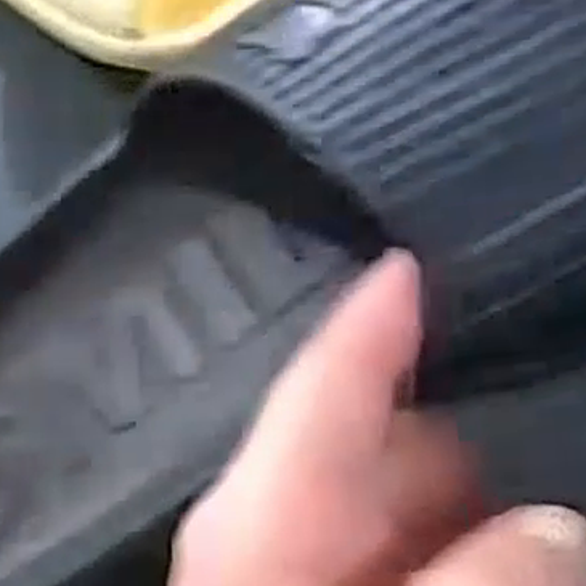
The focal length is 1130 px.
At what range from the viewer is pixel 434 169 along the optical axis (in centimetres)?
21.0

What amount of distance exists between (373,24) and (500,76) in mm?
30

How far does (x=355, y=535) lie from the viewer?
0.668 feet

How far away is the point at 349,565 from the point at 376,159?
0.236ft

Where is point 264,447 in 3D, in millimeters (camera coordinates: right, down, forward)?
(-5, 26, 202)

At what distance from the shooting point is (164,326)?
0.275 metres

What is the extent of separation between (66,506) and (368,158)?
11.1 cm

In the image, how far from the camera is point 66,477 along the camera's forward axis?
0.264 m

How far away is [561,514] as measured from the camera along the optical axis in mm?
197

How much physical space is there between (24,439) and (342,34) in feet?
0.400

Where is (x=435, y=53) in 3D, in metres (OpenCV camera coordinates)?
(0.029, -0.049, 0.228)

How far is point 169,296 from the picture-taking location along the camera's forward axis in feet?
0.910

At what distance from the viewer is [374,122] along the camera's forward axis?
0.706 ft

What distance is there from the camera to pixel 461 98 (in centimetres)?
21.9

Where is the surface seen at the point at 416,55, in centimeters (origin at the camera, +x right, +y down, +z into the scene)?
(2.5, -4.9, 22.8)

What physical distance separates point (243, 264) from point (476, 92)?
7.9 cm

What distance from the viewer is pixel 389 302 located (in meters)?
0.207
